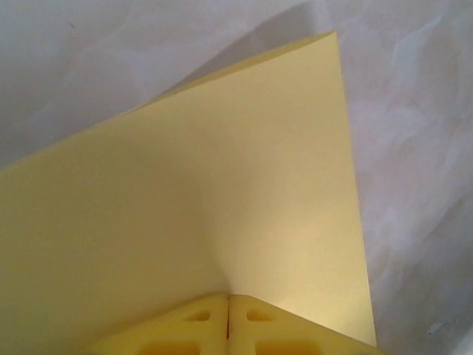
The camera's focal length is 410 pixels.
Query: Check whether the end effector's approach axis comes within 49 mm of the yellow paper at 216,188. Format: JSON
Result: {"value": true}
